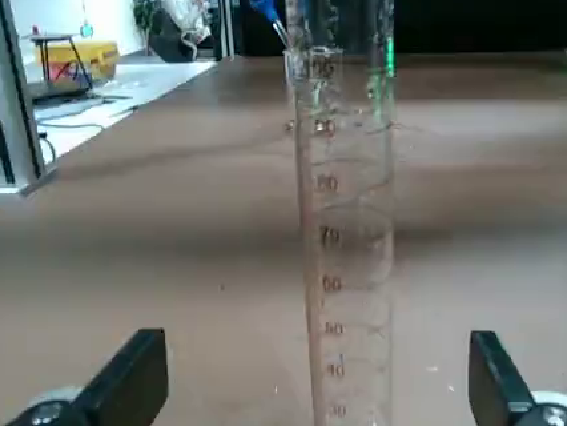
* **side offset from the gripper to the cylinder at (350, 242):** 9 mm right
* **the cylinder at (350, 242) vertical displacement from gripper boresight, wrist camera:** 29 mm up
